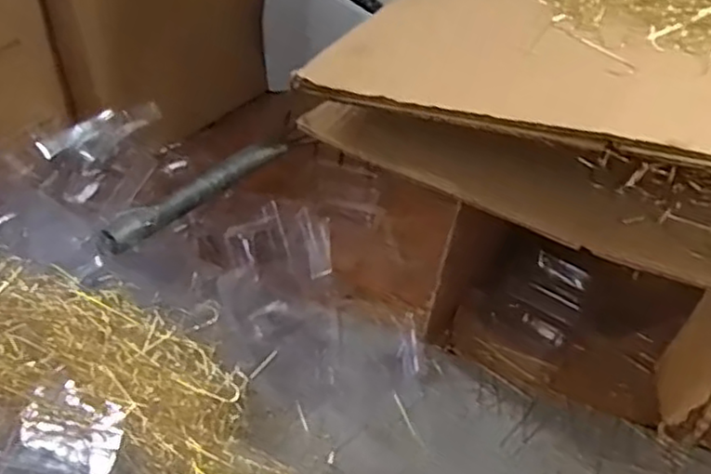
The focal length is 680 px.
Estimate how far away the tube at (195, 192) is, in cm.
60.4
